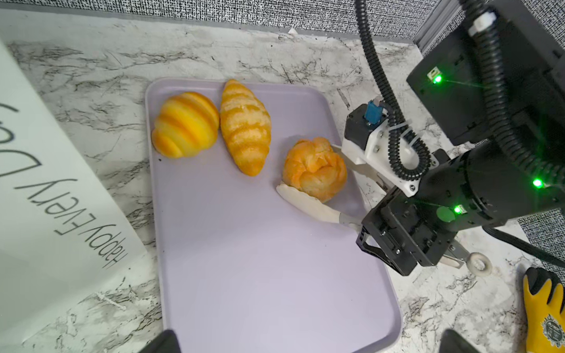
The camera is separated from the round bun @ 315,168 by 14 in.
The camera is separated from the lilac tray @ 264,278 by 12 in.
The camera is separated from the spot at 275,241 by 13 in.
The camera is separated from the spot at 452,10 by 24 in.
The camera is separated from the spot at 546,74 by 5 in.
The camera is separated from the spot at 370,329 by 12 in.
